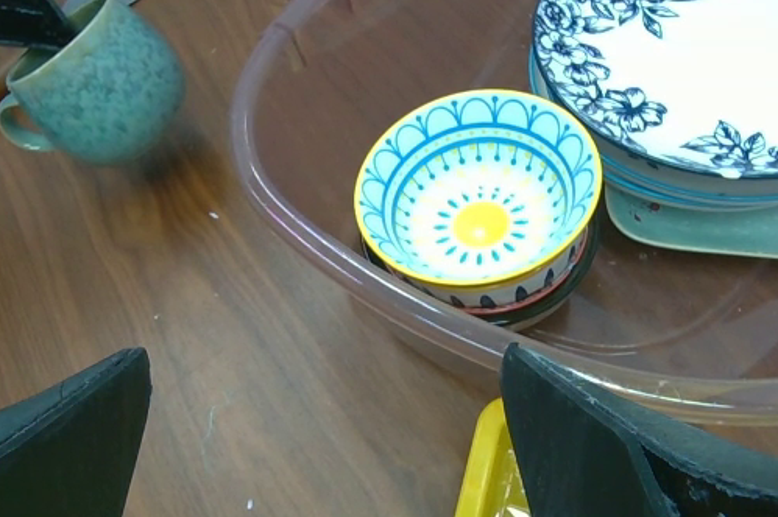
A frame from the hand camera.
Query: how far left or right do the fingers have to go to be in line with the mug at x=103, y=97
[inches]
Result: Probably 5.9 in to the left.
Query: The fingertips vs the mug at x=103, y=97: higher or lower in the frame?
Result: The fingertips are lower in the frame.
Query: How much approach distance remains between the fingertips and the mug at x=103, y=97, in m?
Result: Around 0.275 m forward.
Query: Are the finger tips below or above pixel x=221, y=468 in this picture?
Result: The finger tips appear above pixel x=221, y=468 in the picture.
